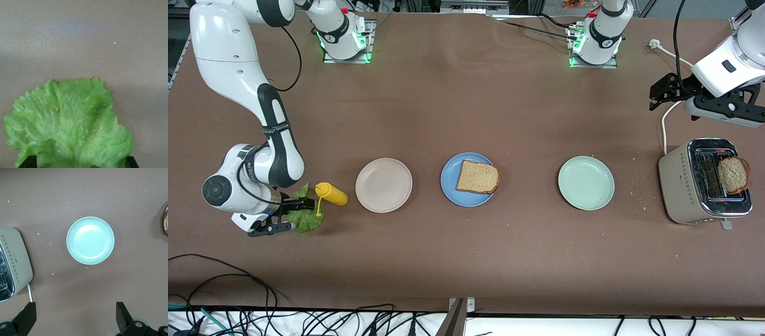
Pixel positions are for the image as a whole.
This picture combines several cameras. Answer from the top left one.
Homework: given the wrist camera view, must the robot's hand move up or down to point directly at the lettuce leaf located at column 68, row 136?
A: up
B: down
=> A
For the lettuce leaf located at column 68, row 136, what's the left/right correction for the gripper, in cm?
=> 1.1 centimeters to the left
